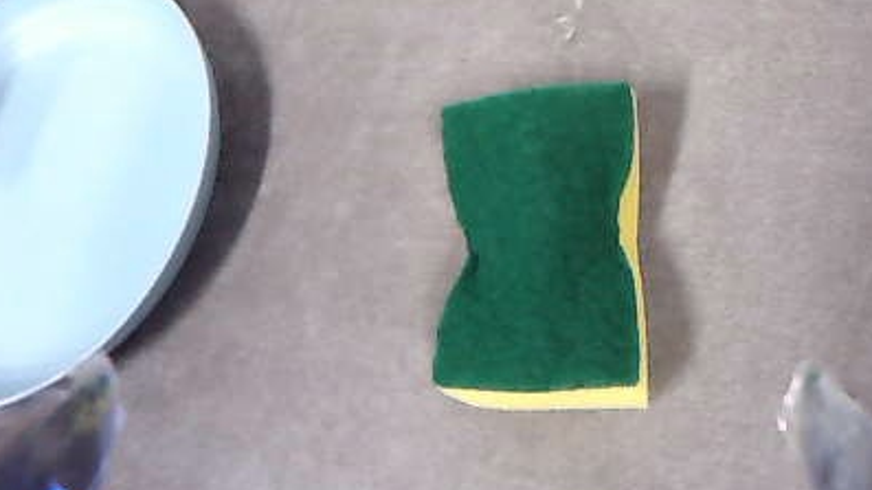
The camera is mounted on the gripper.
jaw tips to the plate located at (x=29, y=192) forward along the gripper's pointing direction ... 11.6 inches
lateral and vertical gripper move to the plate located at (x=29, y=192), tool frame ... Left: 7.5 inches / down: 3.3 inches
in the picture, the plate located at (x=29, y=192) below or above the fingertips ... Above
